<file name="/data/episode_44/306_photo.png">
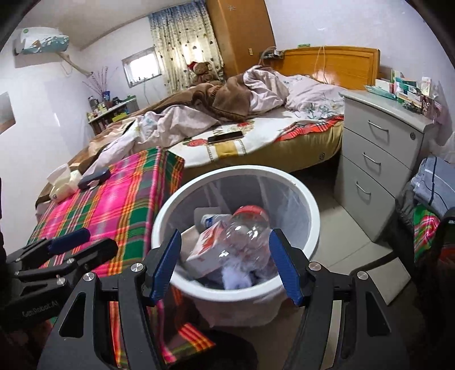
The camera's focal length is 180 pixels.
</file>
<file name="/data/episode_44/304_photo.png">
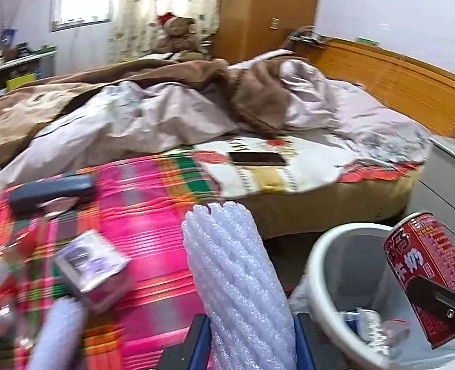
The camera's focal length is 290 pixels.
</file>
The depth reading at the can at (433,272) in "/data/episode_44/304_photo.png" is 13.7cm.
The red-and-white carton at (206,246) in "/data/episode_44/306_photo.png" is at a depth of 23.3cm.
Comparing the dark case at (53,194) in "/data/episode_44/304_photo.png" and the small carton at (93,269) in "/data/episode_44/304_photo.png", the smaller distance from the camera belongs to the small carton.
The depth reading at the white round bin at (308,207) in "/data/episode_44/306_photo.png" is 21.9cm.
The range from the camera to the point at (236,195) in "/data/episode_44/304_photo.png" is 65.9cm.
